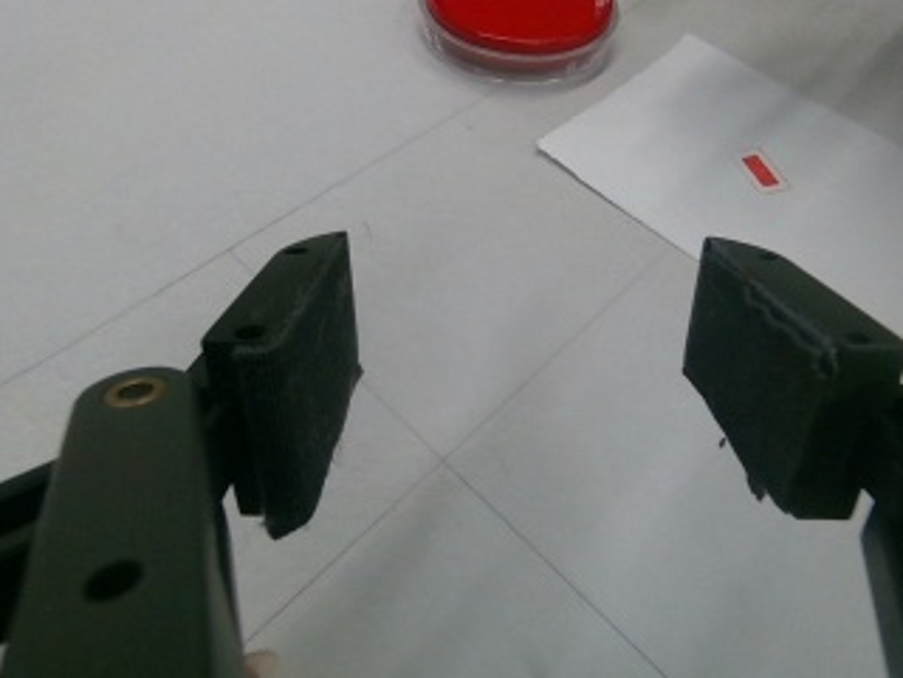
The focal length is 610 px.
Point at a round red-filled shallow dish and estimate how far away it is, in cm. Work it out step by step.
Position in the image: (514, 38)
Edge pixels: (430, 40), (608, 40)
Apparent size = 608 − 430 = 178 px
Physical size ≈ 6.9 cm
Distance from the camera = focal length × physical size / apparent size = 610 × 6.9 / 178 = 23.6 cm
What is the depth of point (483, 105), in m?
0.226
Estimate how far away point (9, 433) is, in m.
0.146
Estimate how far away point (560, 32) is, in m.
0.233
